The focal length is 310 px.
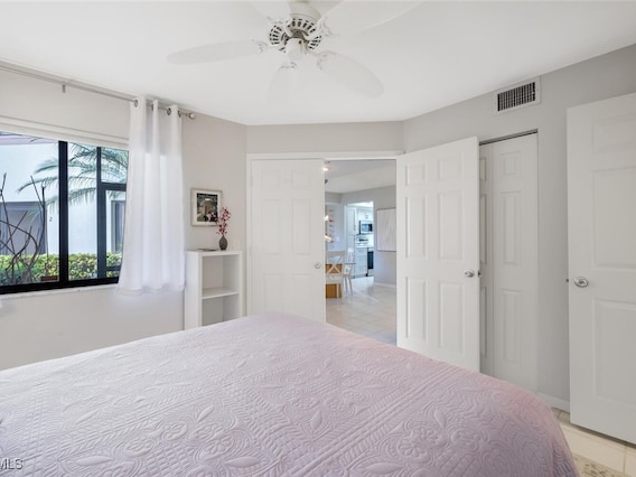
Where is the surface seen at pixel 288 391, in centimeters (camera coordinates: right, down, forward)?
(-10, 53, 108)

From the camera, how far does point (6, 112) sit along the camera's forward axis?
79.5 inches

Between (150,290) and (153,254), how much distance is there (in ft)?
1.01

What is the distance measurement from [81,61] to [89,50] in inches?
6.7

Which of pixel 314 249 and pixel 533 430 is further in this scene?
pixel 314 249

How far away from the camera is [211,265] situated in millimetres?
3131

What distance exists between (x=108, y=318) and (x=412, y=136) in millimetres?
3191

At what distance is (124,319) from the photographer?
2.55m

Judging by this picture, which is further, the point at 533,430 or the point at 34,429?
the point at 533,430

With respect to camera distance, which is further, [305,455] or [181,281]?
[181,281]

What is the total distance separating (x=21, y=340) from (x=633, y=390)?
3889 millimetres

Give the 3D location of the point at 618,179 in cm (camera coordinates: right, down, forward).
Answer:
(181, -35, 199)

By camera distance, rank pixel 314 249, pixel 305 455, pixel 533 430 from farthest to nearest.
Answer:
pixel 314 249 → pixel 533 430 → pixel 305 455

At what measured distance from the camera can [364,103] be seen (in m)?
2.78

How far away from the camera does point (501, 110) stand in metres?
2.60

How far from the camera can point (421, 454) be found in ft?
2.60

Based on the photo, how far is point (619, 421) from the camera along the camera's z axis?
198 centimetres

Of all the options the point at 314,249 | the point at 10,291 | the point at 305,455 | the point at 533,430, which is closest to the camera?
the point at 305,455

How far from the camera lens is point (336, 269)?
6294 millimetres

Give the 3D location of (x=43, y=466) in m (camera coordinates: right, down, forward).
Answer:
(-0.63, 0.52, 0.69)

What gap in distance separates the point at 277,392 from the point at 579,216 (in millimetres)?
2201

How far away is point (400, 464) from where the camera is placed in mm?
755

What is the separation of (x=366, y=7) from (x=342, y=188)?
6.88 metres
